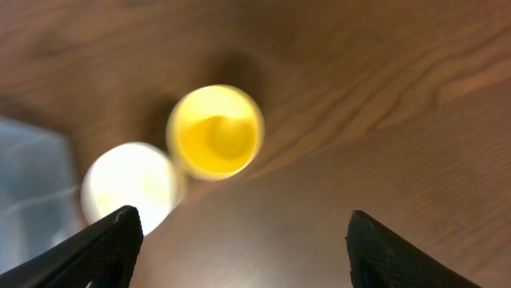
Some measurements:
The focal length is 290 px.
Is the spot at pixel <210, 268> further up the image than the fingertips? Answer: no
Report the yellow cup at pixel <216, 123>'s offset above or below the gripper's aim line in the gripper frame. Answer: 2.2 inches down
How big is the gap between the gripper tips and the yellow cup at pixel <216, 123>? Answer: roughly 8.8 inches
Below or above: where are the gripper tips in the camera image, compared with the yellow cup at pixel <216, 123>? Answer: below
